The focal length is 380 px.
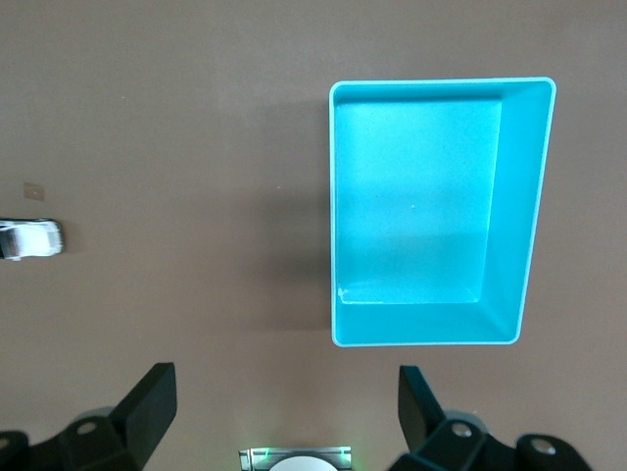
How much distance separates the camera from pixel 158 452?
664 mm

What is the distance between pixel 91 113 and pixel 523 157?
1.843 ft

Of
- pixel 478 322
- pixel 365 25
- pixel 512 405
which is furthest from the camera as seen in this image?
pixel 512 405

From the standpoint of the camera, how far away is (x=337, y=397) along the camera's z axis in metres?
0.626

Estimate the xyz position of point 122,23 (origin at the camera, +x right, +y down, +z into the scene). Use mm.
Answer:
(-245, -272, 477)

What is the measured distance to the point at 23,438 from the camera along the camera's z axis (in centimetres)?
11.6

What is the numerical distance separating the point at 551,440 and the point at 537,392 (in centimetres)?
63.7

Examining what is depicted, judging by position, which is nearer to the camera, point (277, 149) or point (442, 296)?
point (277, 149)

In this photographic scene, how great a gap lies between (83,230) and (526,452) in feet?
1.995

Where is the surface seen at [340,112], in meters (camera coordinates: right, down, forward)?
(0.033, -0.166, 0.504)

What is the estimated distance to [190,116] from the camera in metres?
0.508

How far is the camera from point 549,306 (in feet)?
1.890

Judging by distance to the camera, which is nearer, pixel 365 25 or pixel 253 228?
pixel 365 25

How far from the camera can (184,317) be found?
1.934 ft

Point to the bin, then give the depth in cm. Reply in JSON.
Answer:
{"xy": [430, 210], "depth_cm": 53.9}

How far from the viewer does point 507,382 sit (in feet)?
2.014

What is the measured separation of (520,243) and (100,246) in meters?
0.581

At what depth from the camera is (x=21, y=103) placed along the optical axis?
19.91 inches
